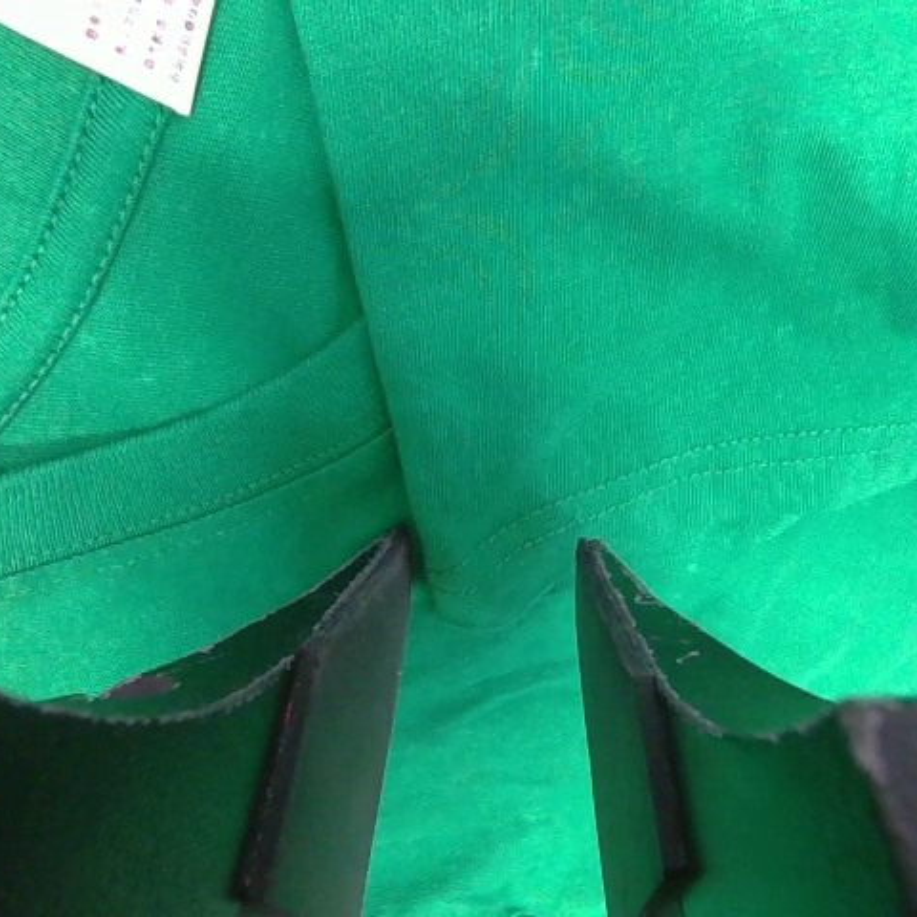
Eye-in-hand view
I'd like the distance from the camera to the white neck label at 123,48.
Options: 20 cm | 10 cm
Answer: 10 cm
How far do I shift left or right to line up with the white neck label at 123,48?
Options: left 5 cm | right 5 cm
Answer: left 5 cm
